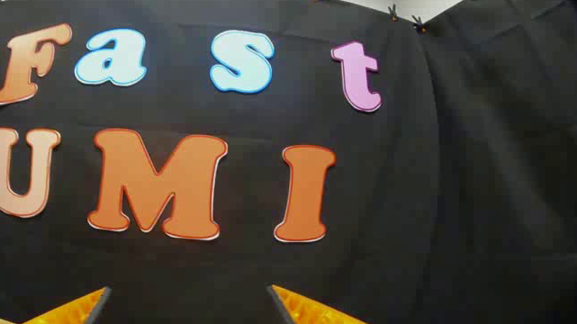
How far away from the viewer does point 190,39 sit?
0.815 metres

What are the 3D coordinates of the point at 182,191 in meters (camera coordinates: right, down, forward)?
(-0.273, 0.088, 0.725)

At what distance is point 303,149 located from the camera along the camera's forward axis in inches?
33.39

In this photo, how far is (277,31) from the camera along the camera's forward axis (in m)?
0.908

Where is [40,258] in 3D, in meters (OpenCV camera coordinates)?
(-0.690, 0.332, 0.582)

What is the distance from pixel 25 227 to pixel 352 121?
3.518 ft

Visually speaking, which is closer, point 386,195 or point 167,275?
point 167,275

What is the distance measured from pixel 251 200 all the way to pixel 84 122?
0.542 m

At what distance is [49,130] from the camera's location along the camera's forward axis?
0.644 metres

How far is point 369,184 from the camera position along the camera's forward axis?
90.2cm

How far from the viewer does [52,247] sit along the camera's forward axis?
0.599 metres

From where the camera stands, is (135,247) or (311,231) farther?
(311,231)

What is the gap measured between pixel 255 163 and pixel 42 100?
69.8 cm

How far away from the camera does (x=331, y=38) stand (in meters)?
0.967

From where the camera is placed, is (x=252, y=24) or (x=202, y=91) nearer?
(x=202, y=91)

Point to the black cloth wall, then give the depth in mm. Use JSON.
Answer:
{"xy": [168, 285], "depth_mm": 680}

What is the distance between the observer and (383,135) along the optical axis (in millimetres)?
947

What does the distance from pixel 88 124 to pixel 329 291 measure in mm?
909
